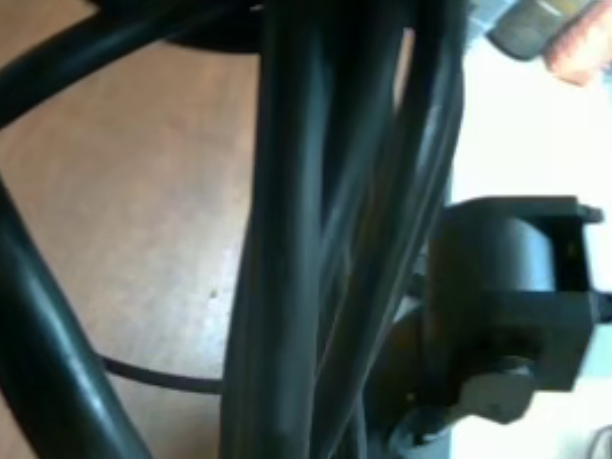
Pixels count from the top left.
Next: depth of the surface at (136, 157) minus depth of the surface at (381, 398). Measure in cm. 6.3 centimeters
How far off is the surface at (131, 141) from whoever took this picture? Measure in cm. 46.3 centimeters
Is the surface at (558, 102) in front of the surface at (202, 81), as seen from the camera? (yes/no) no
